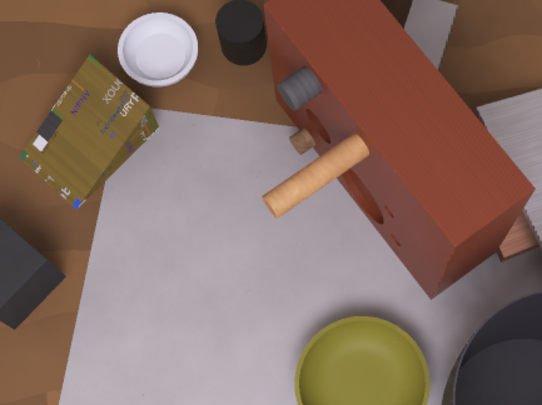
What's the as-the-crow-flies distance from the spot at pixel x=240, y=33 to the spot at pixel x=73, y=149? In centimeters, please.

13.9 centimeters

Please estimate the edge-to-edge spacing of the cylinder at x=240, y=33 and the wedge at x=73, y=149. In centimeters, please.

7.0 centimeters

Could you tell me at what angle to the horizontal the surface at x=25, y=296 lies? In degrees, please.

90 degrees

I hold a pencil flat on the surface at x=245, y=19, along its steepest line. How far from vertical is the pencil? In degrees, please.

90 degrees

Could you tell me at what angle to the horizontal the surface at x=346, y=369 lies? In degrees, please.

0 degrees

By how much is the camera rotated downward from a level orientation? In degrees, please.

72 degrees

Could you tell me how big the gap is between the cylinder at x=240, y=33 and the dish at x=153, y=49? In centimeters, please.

1.5 centimeters

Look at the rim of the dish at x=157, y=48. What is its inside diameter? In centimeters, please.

4.9 centimeters

